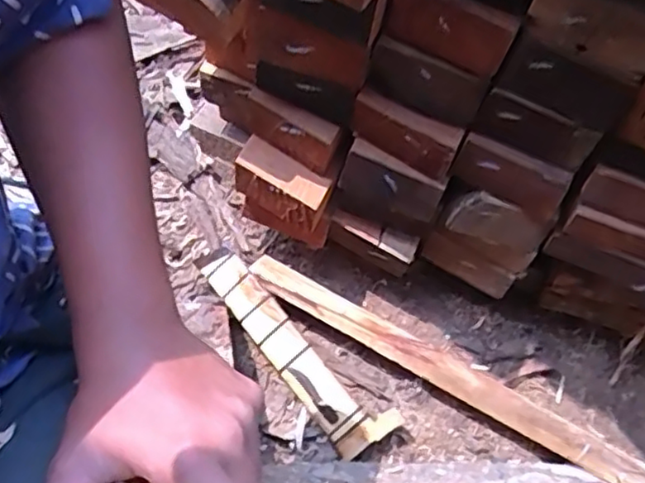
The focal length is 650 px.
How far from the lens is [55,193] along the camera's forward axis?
33.9 cm

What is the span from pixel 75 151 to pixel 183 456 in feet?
0.536

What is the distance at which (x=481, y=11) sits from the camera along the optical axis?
590 millimetres

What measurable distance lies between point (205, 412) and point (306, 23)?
458mm

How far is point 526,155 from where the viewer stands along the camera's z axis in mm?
681

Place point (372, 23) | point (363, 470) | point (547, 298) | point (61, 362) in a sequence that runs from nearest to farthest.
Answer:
point (61, 362) → point (372, 23) → point (363, 470) → point (547, 298)

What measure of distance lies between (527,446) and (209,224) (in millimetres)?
538

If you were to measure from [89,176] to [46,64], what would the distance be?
0.198 feet

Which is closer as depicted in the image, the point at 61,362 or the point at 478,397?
the point at 61,362

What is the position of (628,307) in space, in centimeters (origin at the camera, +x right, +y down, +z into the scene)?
(38.9, 8.4, 82.7)

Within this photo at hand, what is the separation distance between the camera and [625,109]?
2.012ft

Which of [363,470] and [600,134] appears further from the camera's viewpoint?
[363,470]

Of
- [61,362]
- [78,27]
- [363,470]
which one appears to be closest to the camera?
[78,27]

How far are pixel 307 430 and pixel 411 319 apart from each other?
212mm

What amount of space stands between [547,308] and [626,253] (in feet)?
0.675

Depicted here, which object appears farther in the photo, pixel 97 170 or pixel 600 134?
pixel 600 134

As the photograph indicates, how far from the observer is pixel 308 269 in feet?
3.139

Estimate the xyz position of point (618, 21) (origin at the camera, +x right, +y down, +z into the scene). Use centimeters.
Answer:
(24.9, -18.6, 54.8)

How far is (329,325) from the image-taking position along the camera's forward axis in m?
0.868

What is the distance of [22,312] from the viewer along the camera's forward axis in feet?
1.325

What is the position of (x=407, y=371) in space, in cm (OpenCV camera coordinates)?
(11.3, 17.4, 87.0)

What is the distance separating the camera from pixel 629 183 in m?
0.675

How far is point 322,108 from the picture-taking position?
749 mm
